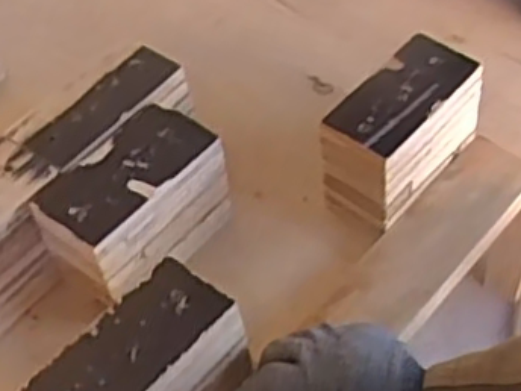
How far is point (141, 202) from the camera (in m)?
0.598
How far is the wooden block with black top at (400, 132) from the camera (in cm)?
67.4
